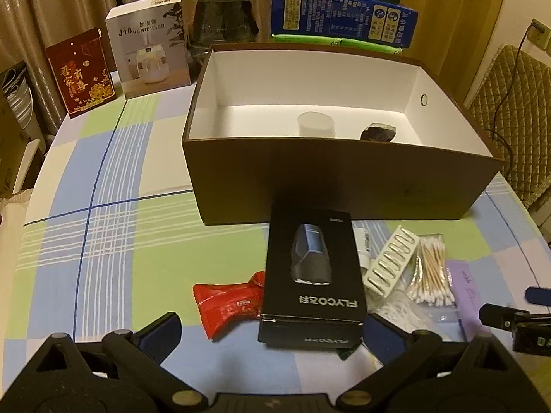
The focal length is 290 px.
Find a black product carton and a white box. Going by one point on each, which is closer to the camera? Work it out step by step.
Black product carton: pixel (313, 295), depth ≈ 20.6 cm
White box: pixel (145, 35), depth ≈ 36.2 cm
Depths: 20.6 < 36.2
Closer to the camera: black product carton
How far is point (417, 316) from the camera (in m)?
0.246
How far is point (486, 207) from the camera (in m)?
0.352
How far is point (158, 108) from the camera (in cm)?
44.0
